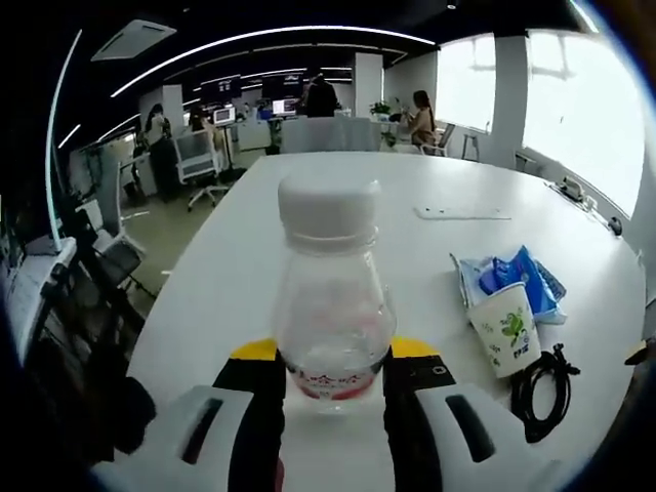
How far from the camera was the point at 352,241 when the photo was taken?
6.0cm

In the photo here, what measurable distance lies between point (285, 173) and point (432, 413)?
26.20 inches

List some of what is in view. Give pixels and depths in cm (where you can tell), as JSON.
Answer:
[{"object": "table", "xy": [235, 267], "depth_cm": 28.9}, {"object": "clear bottle", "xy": [330, 297]}]

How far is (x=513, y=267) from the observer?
0.246m

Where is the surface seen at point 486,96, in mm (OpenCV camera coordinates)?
(2367, -2289, 2135)

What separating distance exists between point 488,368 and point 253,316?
0.264 m

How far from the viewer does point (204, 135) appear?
1.830 m

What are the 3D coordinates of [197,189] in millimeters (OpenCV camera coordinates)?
(-1953, -784, 2576)

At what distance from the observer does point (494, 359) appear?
0.138 meters

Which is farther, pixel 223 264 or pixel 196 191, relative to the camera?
pixel 196 191

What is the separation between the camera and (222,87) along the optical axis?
219.6 cm

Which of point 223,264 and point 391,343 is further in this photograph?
point 223,264

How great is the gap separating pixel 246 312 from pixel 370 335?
0.192m

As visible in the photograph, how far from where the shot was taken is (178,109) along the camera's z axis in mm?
2294

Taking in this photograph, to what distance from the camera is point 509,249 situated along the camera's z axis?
31.5 centimetres

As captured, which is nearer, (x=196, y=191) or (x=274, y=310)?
(x=274, y=310)

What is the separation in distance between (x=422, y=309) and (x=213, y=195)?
2.764 meters

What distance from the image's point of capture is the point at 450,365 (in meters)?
0.167
